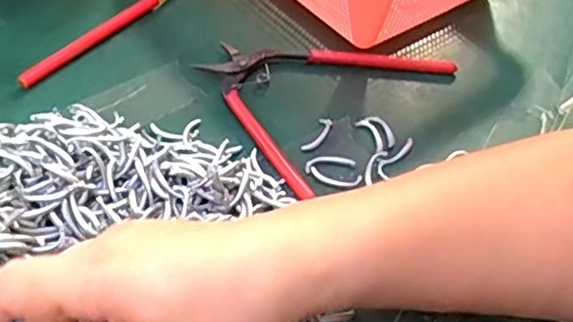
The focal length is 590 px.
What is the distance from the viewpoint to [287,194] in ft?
1.085

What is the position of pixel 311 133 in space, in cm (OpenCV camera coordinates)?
(1.6, -1.7, 36.2)

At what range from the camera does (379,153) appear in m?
0.349

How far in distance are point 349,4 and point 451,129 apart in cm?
10.2

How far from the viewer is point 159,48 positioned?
0.418 metres

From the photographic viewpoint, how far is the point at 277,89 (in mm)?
389

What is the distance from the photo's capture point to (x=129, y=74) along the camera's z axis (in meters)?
0.399

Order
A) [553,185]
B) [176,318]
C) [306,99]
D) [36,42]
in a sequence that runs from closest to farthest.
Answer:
[176,318]
[553,185]
[306,99]
[36,42]

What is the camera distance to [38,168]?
302 mm

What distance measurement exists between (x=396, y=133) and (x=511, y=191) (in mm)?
119

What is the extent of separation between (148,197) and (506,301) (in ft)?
0.608

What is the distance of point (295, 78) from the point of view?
398mm

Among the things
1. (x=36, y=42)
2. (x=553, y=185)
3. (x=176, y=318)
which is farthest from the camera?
(x=36, y=42)

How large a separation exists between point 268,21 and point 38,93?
0.557 ft

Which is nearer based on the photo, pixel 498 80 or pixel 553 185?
pixel 553 185

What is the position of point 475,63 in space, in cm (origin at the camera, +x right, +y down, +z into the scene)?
(13.1, -6.8, 41.0)

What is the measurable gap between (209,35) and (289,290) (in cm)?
25.8

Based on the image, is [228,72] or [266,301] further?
[228,72]

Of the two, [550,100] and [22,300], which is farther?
[550,100]

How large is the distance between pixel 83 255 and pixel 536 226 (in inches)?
7.17

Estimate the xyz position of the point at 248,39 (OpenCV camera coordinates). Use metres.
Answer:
(-0.028, -0.088, 0.428)

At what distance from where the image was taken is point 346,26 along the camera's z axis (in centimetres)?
39.9

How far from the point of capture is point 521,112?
14.99 inches
